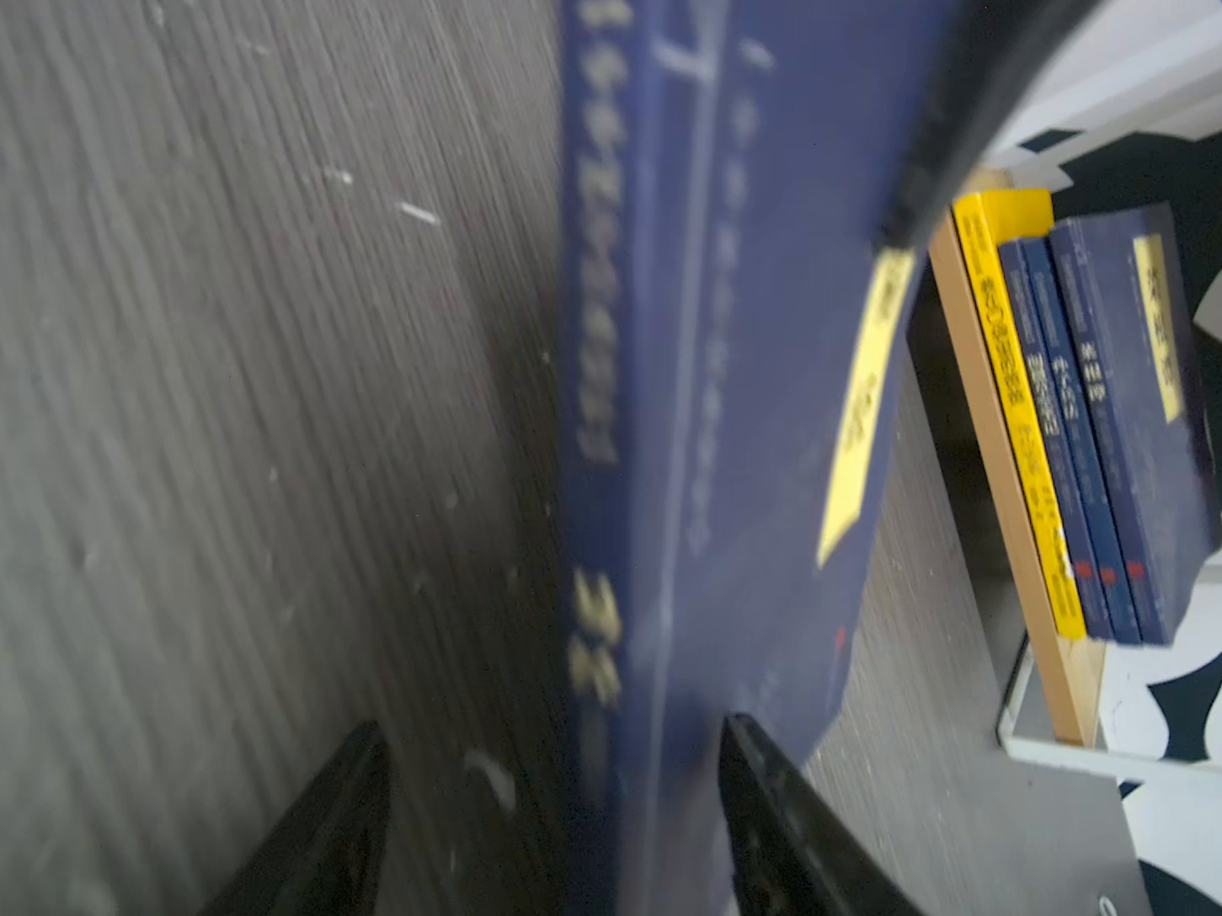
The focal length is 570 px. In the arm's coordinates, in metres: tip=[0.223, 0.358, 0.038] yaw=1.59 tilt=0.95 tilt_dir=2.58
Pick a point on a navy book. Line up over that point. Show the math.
Navy book: pixel (1035, 253)
Spot straight below the gripper: (470, 716)
Offset right in the image ~ 0.254 m
Offset up in the image ~ 0.163 m
Image right, in the arm's axes = (cos(yaw), sin(yaw)) = (cos(1.59), sin(1.59)) = (-0.019, 1.000)
Image up, in the arm's axes = (-sin(yaw), cos(yaw)) = (-1.000, -0.019)
Move = offset right * image right + offset up * image up = 0.254 * (-0.019, 1.000) + 0.163 * (-1.000, -0.019) = (-0.168, 0.251) m
Target = tip + move = (0.223, 0.358) + (-0.168, 0.251) = (0.055, 0.609) m
Distance to move = sqrt((-0.168)**2 + 0.251**2) = 0.302 m
Lined up already (within 0.02 m)? 0.302 >= 0.02, so no
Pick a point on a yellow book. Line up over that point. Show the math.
Yellow book: pixel (1001, 215)
Spot straight below the gripper: (470, 716)
Offset right in the image ~ 0.262 m
Offset up in the image ~ 0.191 m
Image right, in the arm's axes = (cos(yaw), sin(yaw)) = (cos(1.59), sin(1.59)) = (-0.019, 1.000)
Image up, in the arm's axes = (-sin(yaw), cos(yaw)) = (-1.000, -0.019)
Move = offset right * image right + offset up * image up = 0.262 * (-0.019, 1.000) + 0.191 * (-1.000, -0.019) = (-0.196, 0.258) m
Target = tip + move = (0.223, 0.358) + (-0.196, 0.258) = (0.027, 0.616) m
Distance to move = sqrt((-0.196)**2 + 0.258**2) = 0.324 m
Lined up already (within 0.02 m)? 0.324 >= 0.02, so no
